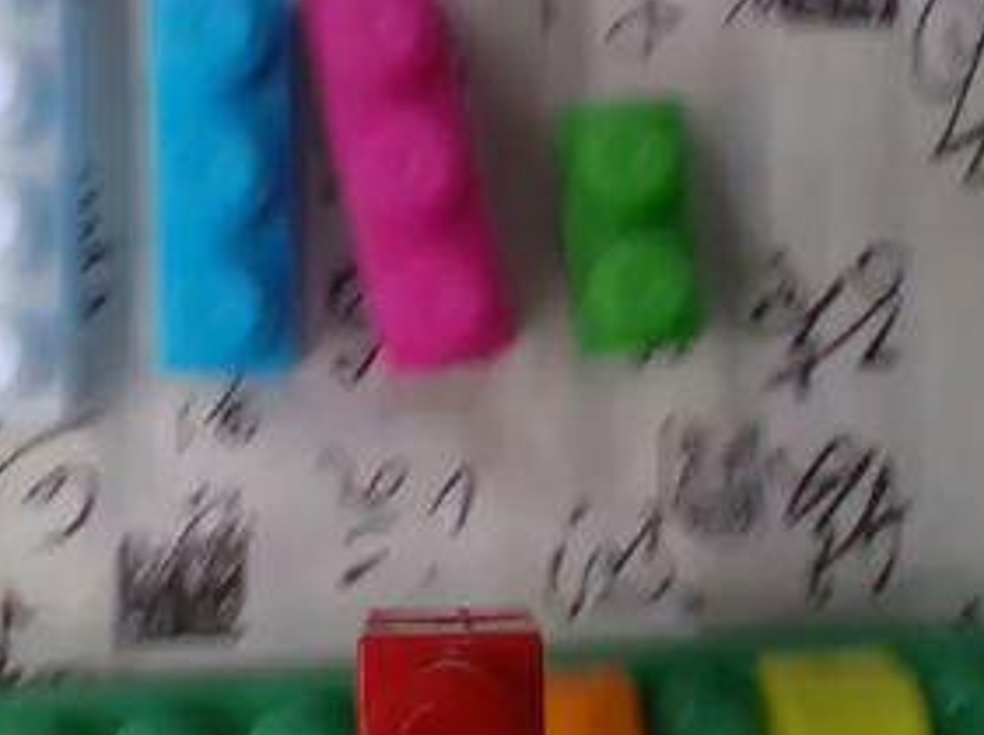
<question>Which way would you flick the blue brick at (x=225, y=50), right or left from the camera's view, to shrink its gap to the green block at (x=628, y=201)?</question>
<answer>Right.</answer>
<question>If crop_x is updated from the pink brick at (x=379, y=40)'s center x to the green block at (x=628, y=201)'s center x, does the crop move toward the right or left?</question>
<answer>Right.</answer>
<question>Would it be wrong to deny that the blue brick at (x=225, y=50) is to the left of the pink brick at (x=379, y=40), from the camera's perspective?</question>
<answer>Yes.</answer>
